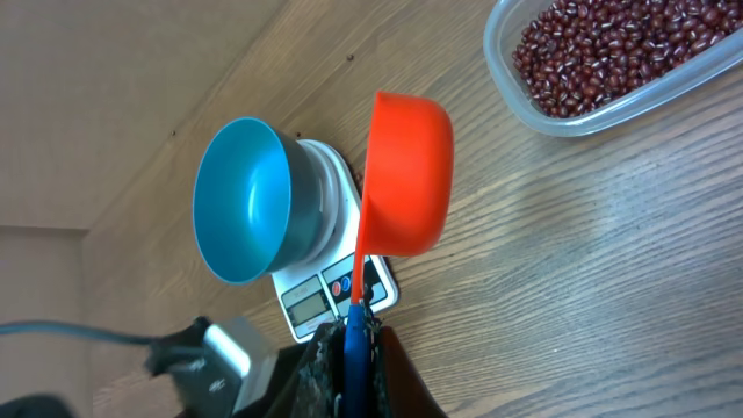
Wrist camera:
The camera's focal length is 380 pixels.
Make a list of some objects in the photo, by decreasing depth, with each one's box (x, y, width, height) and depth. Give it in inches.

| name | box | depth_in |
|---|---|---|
| blue bowl | [193, 117, 129, 166] | 17.8 |
| white digital kitchen scale | [273, 139, 125, 204] | 16.3 |
| clear plastic container | [484, 0, 259, 137] | 10.3 |

